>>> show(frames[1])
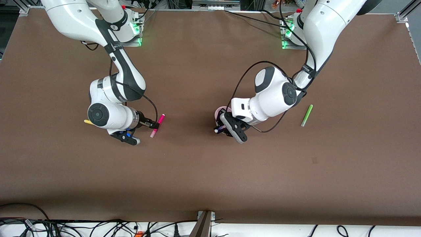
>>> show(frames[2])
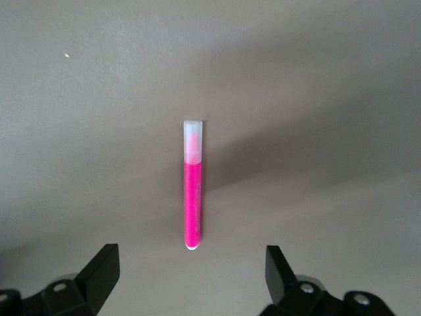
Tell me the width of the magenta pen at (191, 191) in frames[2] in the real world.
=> 17 mm
